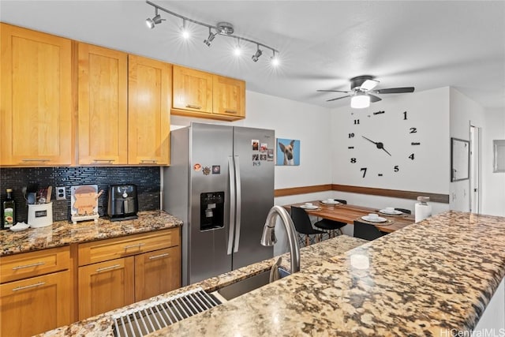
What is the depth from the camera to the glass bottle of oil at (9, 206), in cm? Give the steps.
Edges: (8, 188), (8, 228)
Actual size parallel to the image plane ≈ 32.1 cm
Size in pixels = 228 − 188 = 40 px
Focal length ≈ 250 px
Distance = focal length × actual size ÷ size in pixels = 250 × 32.1 ÷ 40 = 200.6 cm
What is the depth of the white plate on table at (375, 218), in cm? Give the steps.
Edges: (360, 217), (387, 220)
Actual size parallel to the image plane ≈ 29.5 cm
Size in pixels = √((387 − 360)² + (220 − 217)²) = 27 px
Distance = focal length × actual size ÷ size in pixels = 250 × 29.5 ÷ 27 = 273.1 cm
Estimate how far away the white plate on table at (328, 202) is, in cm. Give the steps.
Edges: (320, 202), (340, 203)
Actual size parallel to the image plane ≈ 31.5 cm
Size in pixels = √((340 − 320)² + (203 − 202)²) = 20 px
Distance = focal length × actual size ÷ size in pixels = 250 × 31.5 ÷ 20 = 393.8 cm
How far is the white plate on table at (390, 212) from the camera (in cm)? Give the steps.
Edges: (378, 212), (403, 212)
Actual size parallel to the image plane ≈ 30.6 cm
Size in pixels = 403 − 378 = 25 px
Distance = focal length × actual size ÷ size in pixels = 250 × 30.6 ÷ 25 = 306.0 cm
